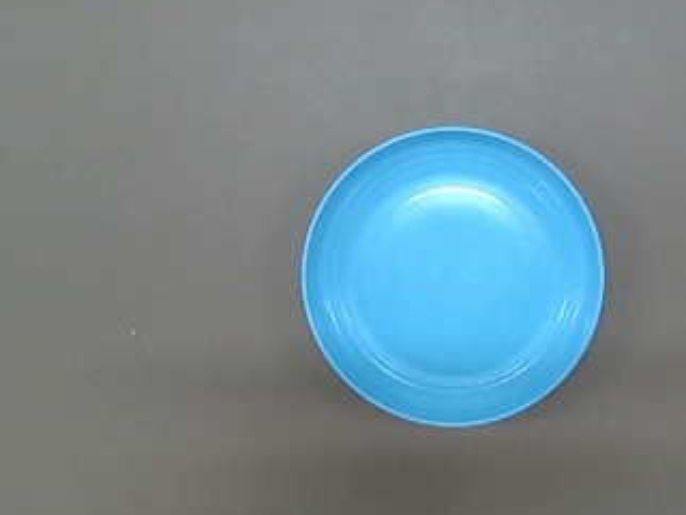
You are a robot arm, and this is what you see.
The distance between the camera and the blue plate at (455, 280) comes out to 55.9 cm.
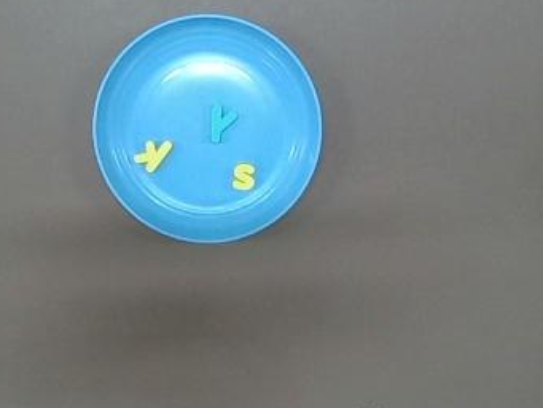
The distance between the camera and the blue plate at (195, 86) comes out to 54.1 cm.
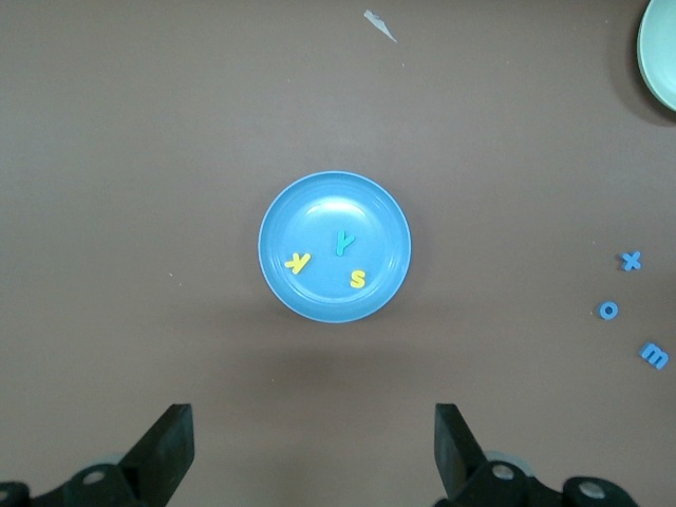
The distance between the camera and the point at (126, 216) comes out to 54.7 cm.
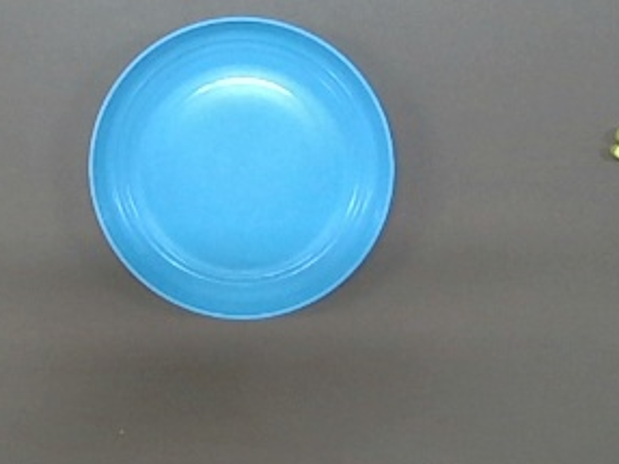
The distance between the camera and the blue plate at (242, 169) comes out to 55.9 cm.
